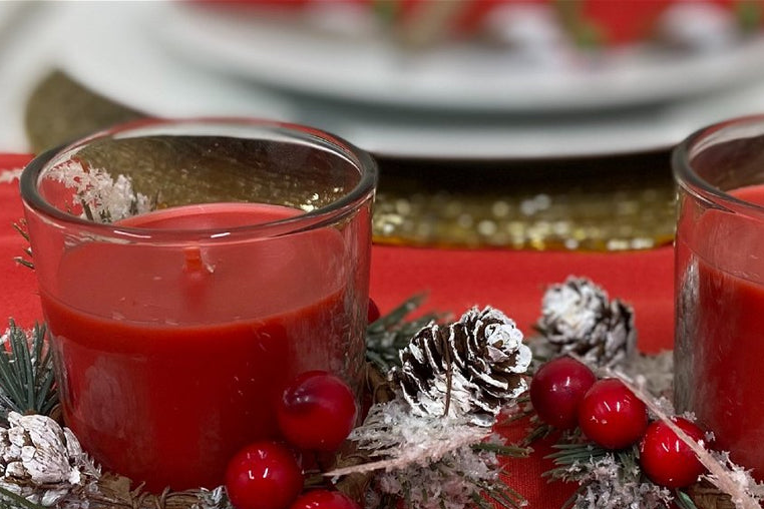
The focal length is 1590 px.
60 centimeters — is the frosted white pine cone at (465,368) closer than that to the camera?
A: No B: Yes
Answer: B
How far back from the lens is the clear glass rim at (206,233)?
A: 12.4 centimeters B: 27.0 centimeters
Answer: B
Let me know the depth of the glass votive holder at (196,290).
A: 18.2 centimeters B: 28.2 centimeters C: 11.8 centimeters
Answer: B
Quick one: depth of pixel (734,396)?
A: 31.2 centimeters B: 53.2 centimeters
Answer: A
